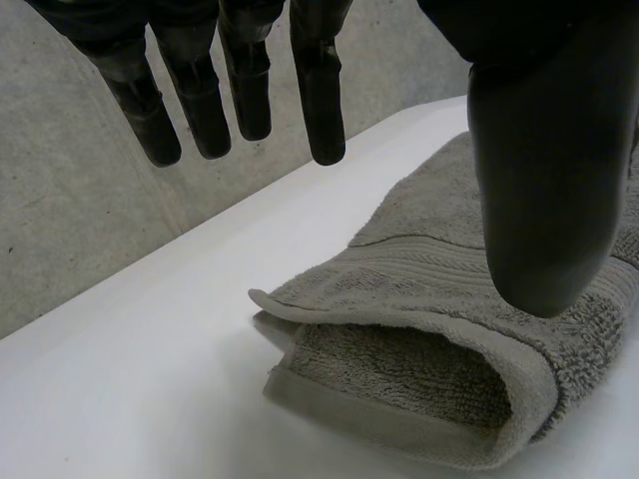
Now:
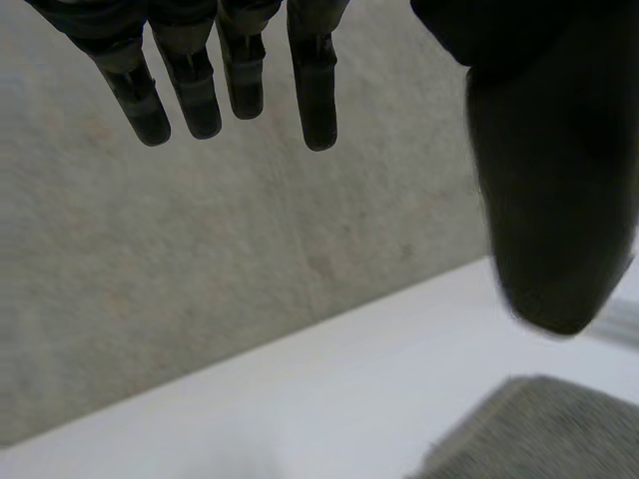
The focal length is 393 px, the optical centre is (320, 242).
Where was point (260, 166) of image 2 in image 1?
[59, 59]
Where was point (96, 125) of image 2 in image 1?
out of view
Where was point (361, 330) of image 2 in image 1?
[225, 228]
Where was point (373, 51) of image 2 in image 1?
out of view
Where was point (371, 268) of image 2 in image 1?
[225, 170]
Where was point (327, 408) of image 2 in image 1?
[195, 295]
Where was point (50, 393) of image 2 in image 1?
out of view
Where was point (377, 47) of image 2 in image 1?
out of view
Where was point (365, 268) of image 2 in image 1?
[219, 170]
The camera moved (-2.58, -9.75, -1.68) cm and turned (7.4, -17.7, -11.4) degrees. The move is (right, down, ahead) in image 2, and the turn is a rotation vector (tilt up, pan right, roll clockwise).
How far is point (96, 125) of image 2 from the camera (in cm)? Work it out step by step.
Match in image 1: out of view, so can't triangulate
Estimated depth ~ 57.3 cm
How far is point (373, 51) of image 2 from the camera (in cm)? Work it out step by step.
Match in image 1: out of view, so can't triangulate
Estimated depth ~ 72.1 cm
